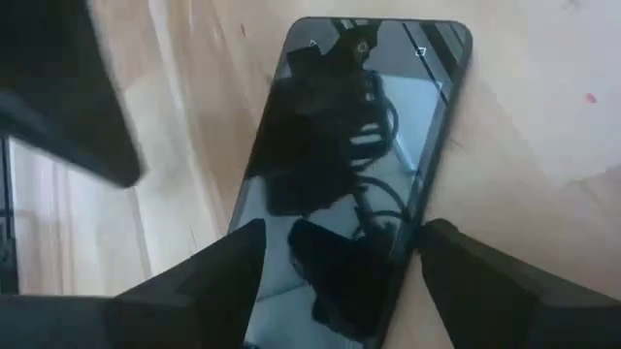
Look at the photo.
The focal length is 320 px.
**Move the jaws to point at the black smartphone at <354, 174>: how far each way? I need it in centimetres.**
Right by 0 centimeters, up by 2 centimeters

